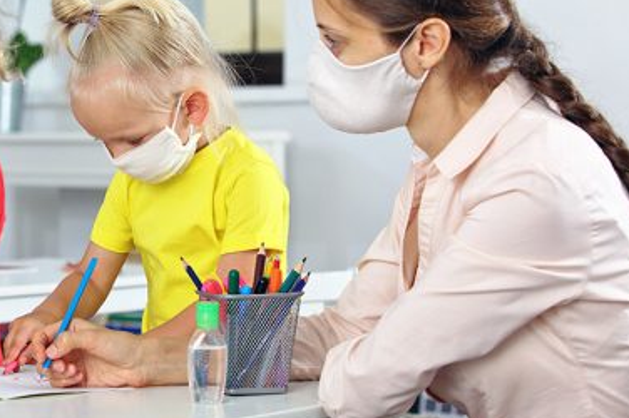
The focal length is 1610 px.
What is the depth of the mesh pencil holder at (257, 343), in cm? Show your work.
Endpoints: (251, 294), (251, 395)
Actual size ~ 10.5 cm
Size in the image = 395 - 294 = 101 px
Distance from the camera = focal length * actual size / size in the image = 1610 * 10.5 / 101 = 167.4 cm
